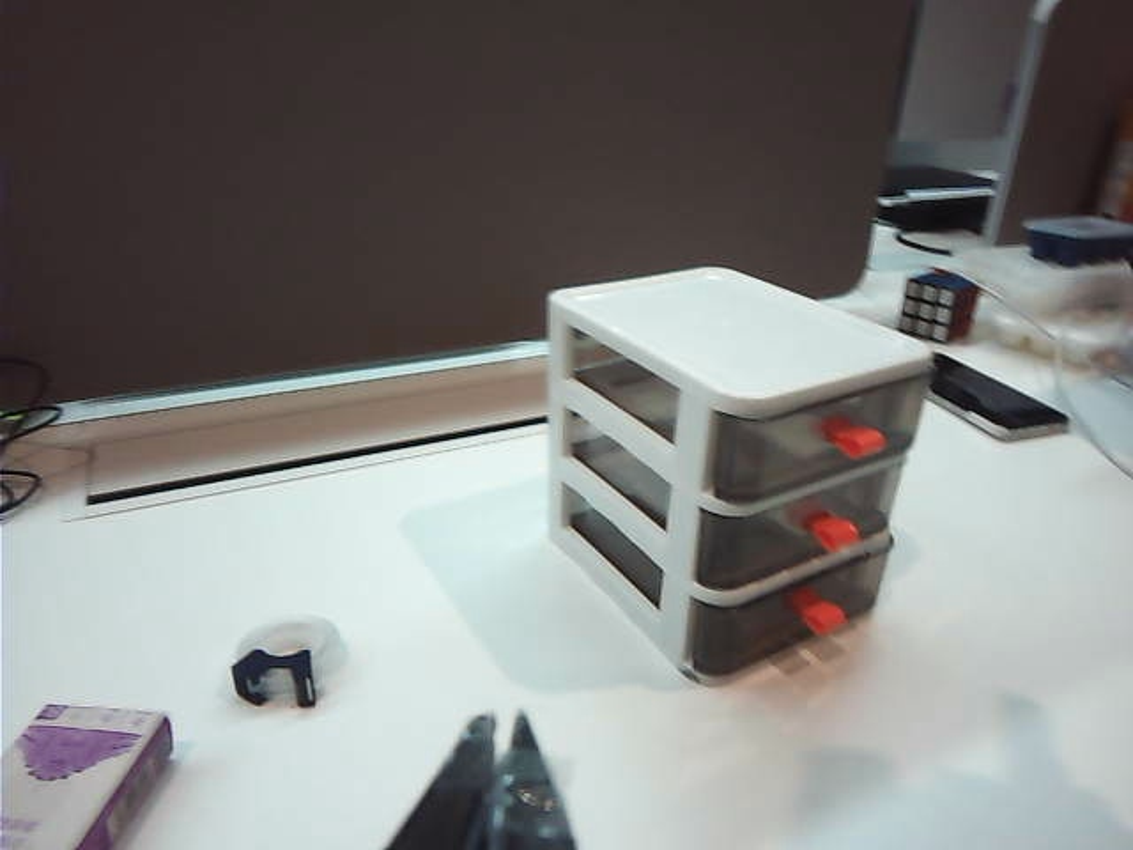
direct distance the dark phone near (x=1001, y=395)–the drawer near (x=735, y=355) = 44.6 cm.
